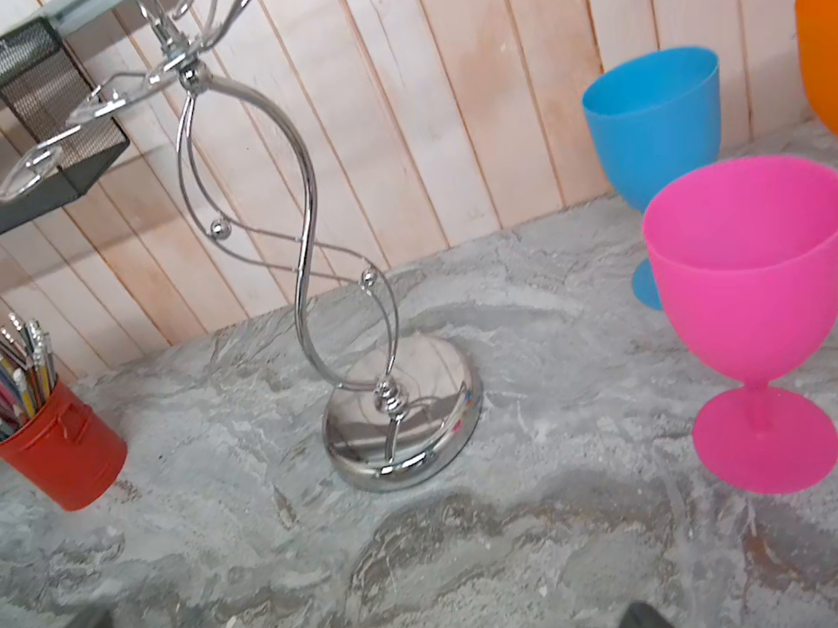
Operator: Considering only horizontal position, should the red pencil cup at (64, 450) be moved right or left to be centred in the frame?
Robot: Right
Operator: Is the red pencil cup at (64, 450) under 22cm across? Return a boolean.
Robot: True
